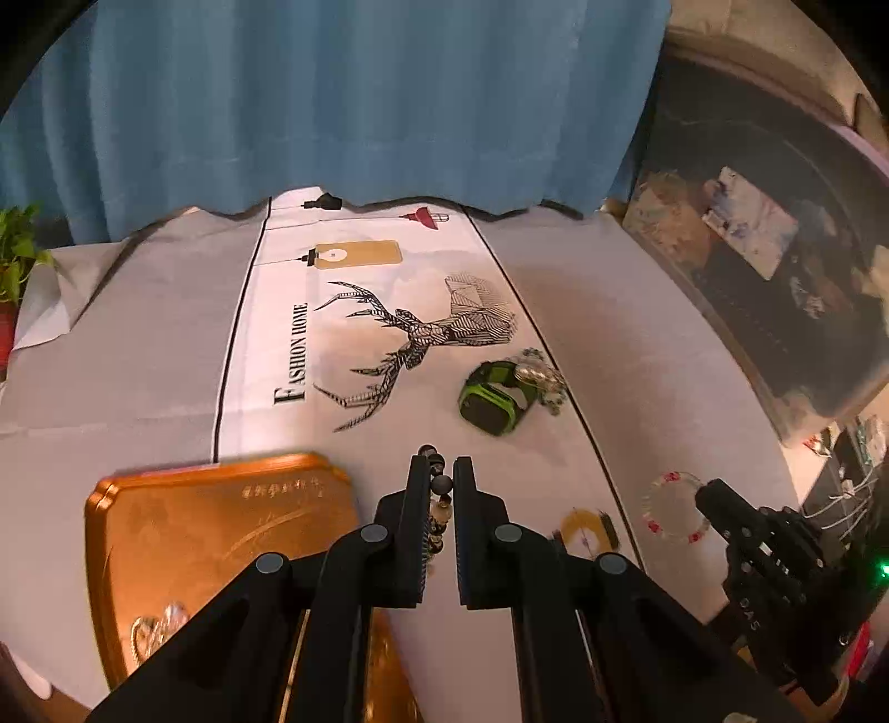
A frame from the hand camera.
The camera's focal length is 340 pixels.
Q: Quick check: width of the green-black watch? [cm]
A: 5.3
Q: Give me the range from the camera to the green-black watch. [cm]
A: 25.7
